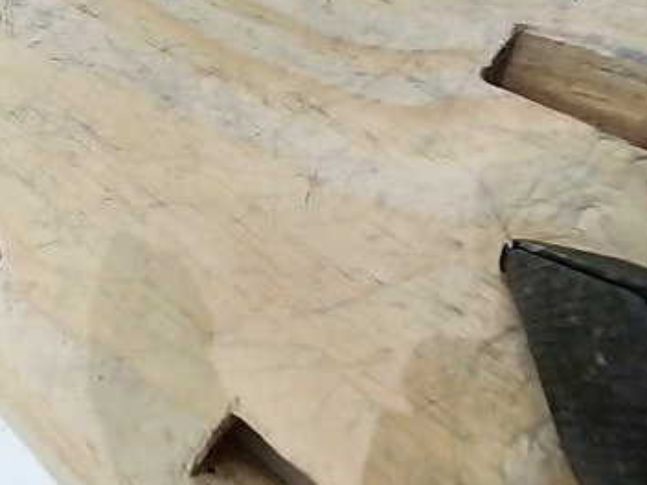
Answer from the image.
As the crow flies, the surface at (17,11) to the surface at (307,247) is 4 inches.
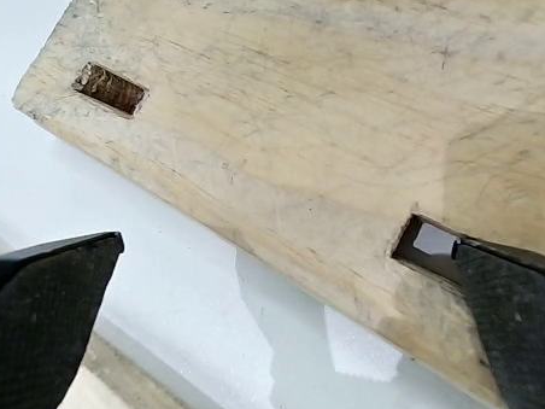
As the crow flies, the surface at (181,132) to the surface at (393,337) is 4 inches.
